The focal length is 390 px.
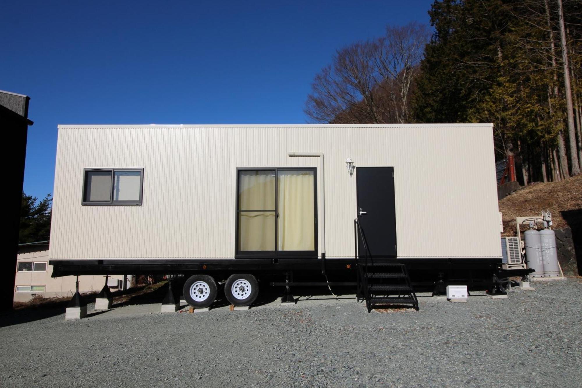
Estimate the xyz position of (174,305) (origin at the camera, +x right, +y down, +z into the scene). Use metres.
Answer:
(-1.89, 1.81, 6.28)

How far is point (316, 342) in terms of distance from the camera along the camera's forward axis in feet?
13.9

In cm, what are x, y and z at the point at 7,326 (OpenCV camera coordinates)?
(-456, 213, 620)

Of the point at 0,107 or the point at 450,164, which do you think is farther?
the point at 0,107

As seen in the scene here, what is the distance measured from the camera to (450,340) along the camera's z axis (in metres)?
4.15

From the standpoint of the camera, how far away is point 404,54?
18969 millimetres

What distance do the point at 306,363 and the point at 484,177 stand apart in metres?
4.52

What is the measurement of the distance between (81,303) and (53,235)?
1.20 meters

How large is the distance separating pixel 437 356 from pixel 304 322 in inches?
74.2

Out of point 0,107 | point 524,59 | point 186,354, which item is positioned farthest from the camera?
point 524,59

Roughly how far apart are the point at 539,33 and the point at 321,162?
40.7ft

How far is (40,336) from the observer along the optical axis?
523cm

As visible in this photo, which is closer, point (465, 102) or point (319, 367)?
point (319, 367)

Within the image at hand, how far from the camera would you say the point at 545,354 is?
11.9 feet

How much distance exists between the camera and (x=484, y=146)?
21.1ft

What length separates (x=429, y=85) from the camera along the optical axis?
56.3ft

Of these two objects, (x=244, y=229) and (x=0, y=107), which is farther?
(x=0, y=107)

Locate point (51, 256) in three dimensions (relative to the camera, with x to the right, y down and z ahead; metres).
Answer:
(-3.83, 1.00, 6.19)

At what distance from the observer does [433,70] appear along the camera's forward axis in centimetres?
1744

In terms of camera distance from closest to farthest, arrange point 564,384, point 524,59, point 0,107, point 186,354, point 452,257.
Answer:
point 564,384, point 186,354, point 452,257, point 0,107, point 524,59

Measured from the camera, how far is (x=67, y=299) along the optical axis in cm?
1034

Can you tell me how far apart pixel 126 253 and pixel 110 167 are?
1433 mm

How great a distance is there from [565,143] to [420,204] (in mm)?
11698
